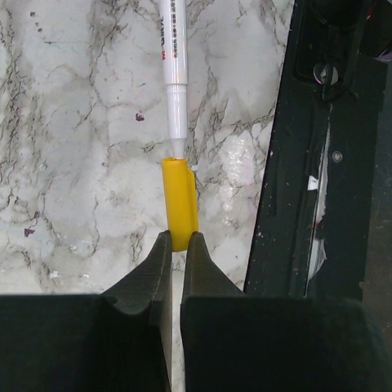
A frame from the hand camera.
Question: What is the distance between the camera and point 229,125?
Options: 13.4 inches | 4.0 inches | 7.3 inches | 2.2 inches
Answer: 13.4 inches

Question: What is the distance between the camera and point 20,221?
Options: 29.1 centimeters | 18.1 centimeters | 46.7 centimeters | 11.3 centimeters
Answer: 29.1 centimeters

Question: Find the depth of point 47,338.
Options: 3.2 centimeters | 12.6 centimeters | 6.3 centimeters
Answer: 3.2 centimeters

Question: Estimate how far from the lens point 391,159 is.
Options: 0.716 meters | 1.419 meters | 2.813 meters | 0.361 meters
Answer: 0.361 meters

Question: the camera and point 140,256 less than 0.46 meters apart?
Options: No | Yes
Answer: Yes

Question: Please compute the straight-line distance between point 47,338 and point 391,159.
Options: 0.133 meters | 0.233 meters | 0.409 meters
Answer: 0.409 meters

